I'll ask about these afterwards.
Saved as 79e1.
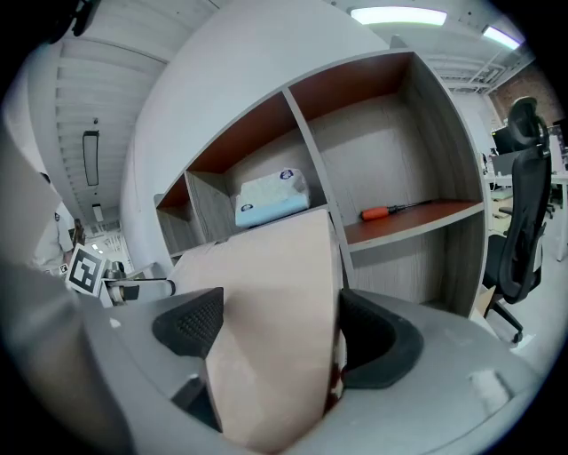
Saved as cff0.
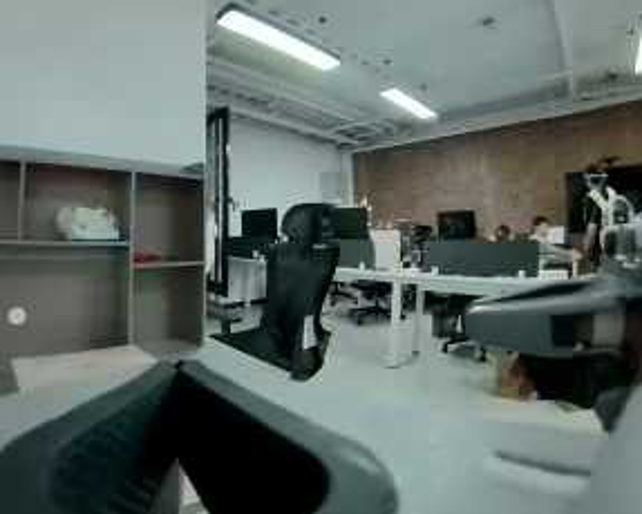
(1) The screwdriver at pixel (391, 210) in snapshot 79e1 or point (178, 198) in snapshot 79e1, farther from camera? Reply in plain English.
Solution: That's point (178, 198) in snapshot 79e1.
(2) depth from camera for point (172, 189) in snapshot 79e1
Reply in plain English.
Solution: Point (172, 189) in snapshot 79e1 sits about 14.1 inches away.
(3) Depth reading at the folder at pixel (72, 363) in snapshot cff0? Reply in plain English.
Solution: Somewhere near 24.2 inches.
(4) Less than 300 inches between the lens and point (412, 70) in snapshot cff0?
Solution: yep
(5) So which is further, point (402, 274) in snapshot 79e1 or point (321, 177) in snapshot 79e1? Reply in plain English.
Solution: point (402, 274) in snapshot 79e1
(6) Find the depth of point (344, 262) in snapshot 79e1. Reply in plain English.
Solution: Point (344, 262) in snapshot 79e1 sits about 7.3 inches away.
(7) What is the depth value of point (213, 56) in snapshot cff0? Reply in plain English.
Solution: Estimated at 111.8 inches.
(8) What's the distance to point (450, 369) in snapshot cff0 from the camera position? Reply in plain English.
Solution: The depth is 113.4 inches.
